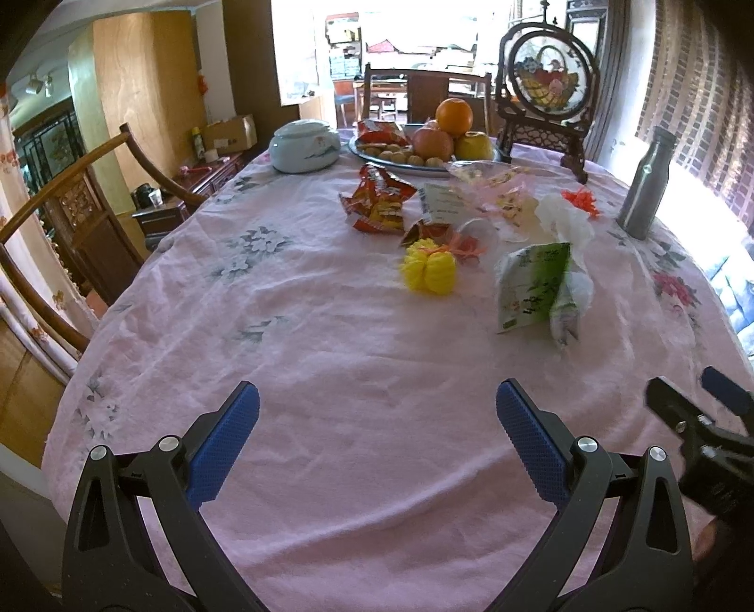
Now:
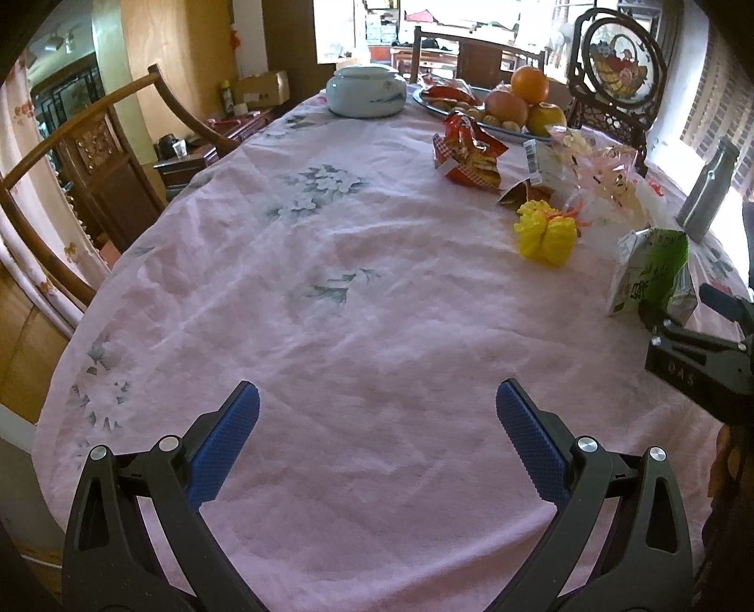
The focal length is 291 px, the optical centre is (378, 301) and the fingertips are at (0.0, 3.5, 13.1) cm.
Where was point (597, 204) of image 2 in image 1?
[498, 229]
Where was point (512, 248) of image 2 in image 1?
[402, 284]
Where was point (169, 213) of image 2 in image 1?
[140, 277]
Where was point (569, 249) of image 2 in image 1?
[451, 278]
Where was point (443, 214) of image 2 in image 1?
[344, 263]
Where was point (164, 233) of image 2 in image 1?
[137, 294]
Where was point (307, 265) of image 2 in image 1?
[236, 316]
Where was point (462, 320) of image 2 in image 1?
[345, 350]
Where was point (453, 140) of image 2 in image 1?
[361, 193]
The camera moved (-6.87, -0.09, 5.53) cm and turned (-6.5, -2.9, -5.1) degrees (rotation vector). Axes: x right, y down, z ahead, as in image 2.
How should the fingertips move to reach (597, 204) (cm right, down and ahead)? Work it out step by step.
Match in image 1: (498, 229)
Lens distortion: too large to triangulate
Estimated depth ≈ 20.0 cm
Right of the camera ≈ 20.2 cm
Down from the camera ≈ -8.9 cm
From the fingertips = (right, down, depth) − fingertips = (20.2, -8.9, 20.0) − (0.0, 3.5, 13.1) = (20.2, -12.4, 6.9) cm
Between the fingers? no
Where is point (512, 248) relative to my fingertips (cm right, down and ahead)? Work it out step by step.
Match in image 1: (402, 284)
Lens distortion: too large to triangulate
Estimated depth ≈ 21.3 cm
Right of the camera ≈ 10.8 cm
Down from the camera ≈ -4.2 cm
From the fingertips = (right, down, depth) − fingertips = (10.8, -4.2, 21.3) − (0.0, 3.5, 13.1) = (10.8, -7.7, 8.2) cm
Between the fingers? no
